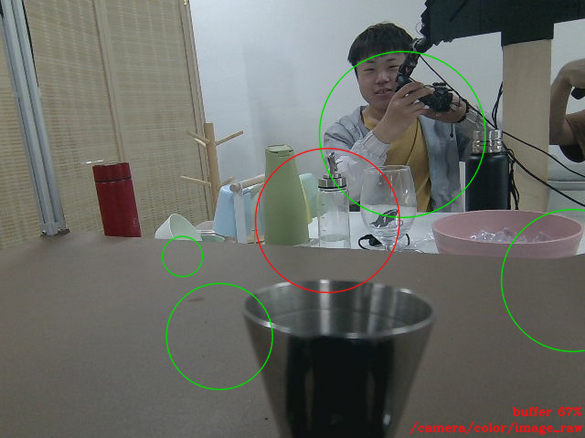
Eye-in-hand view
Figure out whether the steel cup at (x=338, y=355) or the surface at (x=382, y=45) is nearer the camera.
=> steel cup at (x=338, y=355)
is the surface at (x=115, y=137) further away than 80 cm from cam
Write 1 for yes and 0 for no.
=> 1
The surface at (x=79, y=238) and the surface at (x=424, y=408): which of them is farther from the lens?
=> surface at (x=79, y=238)
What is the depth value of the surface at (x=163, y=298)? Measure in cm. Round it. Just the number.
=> 43
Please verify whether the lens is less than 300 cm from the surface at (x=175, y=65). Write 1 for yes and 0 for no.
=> 1
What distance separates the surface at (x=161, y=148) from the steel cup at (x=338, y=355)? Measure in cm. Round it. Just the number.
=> 176
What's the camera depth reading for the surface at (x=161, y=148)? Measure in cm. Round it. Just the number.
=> 176
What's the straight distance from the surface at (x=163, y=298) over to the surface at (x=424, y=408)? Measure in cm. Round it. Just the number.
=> 28
